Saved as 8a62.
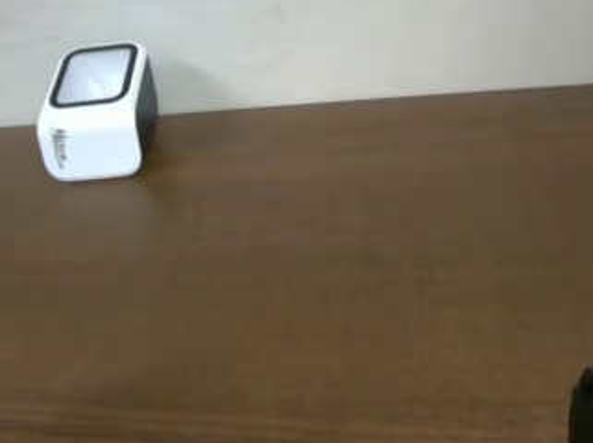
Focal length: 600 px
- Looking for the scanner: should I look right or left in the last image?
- Left.
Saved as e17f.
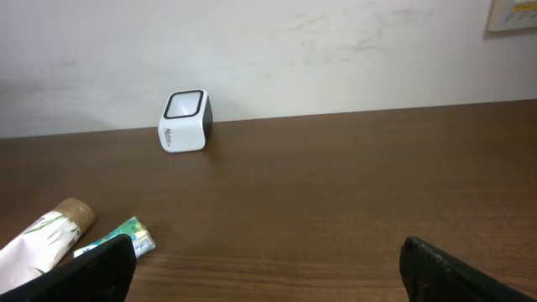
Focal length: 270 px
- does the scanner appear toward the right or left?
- Left.
